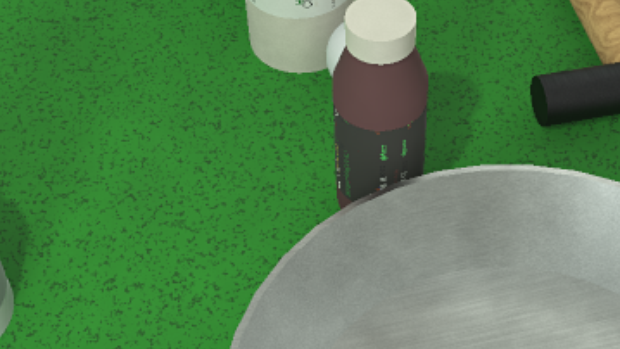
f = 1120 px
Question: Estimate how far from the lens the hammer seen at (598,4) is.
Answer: 60.2 cm

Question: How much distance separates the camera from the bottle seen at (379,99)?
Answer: 47.5 cm

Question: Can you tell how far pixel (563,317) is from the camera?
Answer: 50.0 cm

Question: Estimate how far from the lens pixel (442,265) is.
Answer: 51.6 cm

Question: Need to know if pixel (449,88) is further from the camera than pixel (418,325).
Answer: yes

